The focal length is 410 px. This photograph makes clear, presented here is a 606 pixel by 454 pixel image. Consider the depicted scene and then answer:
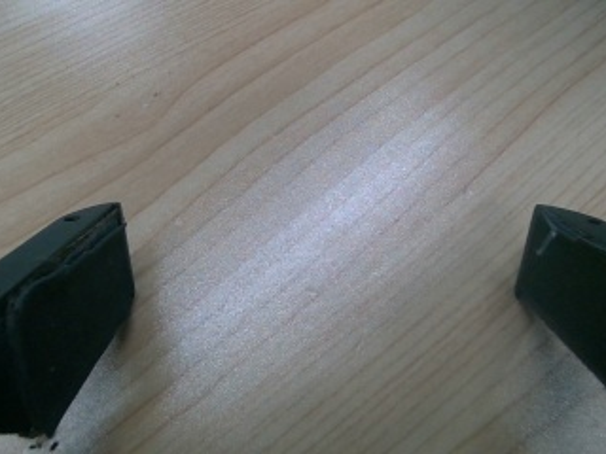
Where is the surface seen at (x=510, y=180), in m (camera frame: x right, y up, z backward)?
(0.056, 0.013, -0.112)

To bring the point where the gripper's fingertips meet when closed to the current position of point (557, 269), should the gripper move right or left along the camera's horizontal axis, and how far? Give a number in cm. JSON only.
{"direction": "right", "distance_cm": 3.9}

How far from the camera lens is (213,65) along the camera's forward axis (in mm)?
125

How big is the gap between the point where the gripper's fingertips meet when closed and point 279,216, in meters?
0.017

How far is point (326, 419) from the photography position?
3.47 inches

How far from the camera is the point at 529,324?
0.097 m

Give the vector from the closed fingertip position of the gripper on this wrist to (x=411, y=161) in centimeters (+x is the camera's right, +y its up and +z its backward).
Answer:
(2.1, 2.0, -0.2)

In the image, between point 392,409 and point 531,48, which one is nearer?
point 392,409

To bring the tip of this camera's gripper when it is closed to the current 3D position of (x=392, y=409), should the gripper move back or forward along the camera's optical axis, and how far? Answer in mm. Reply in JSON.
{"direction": "back", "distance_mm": 22}

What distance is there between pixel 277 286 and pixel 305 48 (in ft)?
0.252

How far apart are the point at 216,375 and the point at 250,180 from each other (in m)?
0.049

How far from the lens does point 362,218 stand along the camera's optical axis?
0.349ft

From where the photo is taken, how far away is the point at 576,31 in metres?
0.135

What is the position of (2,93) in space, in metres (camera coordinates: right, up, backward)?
(-0.088, 0.039, -0.118)

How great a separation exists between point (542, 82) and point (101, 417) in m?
0.150

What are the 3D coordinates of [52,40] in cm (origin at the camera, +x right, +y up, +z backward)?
(-7.8, 5.8, -12.7)

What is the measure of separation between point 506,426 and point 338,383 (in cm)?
3.7

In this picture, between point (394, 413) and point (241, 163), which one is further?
point (241, 163)

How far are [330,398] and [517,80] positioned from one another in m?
0.108

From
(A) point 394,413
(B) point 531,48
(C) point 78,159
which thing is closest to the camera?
(A) point 394,413

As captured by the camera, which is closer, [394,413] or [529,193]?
[394,413]

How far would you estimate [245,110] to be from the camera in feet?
0.389

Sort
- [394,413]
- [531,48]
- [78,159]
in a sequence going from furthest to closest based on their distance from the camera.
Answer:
[531,48] → [78,159] → [394,413]

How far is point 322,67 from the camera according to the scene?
0.412 feet

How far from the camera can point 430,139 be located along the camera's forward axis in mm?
117

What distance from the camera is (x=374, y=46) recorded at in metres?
0.130

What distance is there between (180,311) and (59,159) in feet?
0.182
